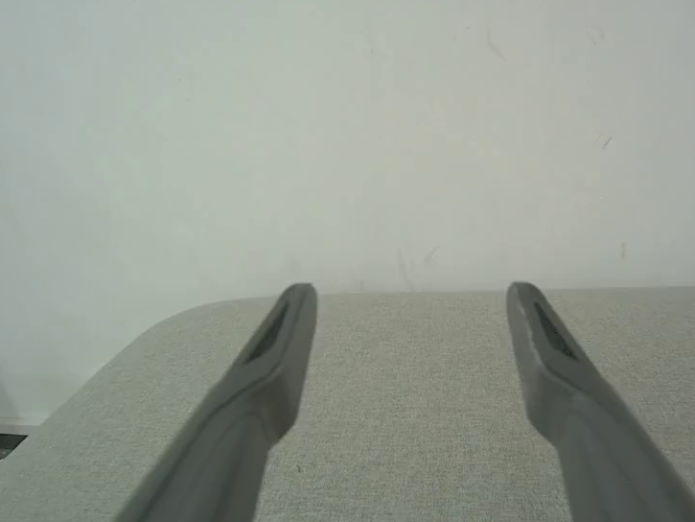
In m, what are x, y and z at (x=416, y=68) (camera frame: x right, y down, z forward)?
(0.066, -0.187, 0.443)

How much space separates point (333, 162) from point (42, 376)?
0.567 m

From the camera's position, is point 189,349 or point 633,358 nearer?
point 633,358

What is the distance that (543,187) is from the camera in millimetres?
468

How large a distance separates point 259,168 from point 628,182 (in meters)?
0.394

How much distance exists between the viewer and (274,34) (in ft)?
1.511

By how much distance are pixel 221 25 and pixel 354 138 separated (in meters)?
0.166

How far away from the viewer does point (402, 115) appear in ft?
1.536

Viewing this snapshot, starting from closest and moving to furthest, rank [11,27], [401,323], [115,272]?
[401,323]
[11,27]
[115,272]

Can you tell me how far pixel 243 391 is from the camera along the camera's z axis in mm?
80

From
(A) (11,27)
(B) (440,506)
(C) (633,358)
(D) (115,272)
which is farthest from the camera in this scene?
(D) (115,272)

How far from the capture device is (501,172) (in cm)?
47.0

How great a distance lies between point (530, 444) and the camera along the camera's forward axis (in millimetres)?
264

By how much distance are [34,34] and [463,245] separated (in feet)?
1.645

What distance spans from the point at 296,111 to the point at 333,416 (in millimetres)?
311

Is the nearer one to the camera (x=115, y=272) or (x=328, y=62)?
(x=328, y=62)

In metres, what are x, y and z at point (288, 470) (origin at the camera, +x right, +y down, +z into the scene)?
(-0.033, 0.122, 0.292)

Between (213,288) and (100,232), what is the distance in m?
0.148

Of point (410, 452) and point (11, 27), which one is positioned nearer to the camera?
point (410, 452)

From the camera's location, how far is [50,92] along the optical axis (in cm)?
54.5

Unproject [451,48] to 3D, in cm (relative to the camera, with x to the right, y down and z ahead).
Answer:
(9.6, -20.2, 42.5)

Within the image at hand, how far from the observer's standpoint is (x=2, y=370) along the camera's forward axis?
784 mm

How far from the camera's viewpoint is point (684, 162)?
41.9cm
